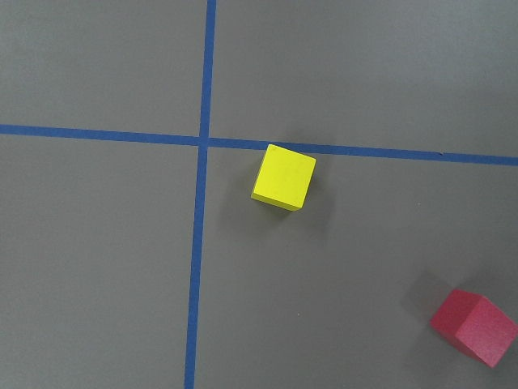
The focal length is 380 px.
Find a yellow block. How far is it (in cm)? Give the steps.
Position in the image: (285, 174)
Opposite edges: (260, 170), (307, 186)
Size in pixels = √((307 - 260)² + (186 - 170)²) = 50 px
Real size ≈ 4.8 cm
Depth = focal length · real size / size in pixels = 380 · 4.8 / 50 = 36.5 cm
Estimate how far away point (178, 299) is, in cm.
39.0
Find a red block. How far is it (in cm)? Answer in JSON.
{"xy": [470, 322], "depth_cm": 36.1}
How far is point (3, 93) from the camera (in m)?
0.392
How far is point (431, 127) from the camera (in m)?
0.429
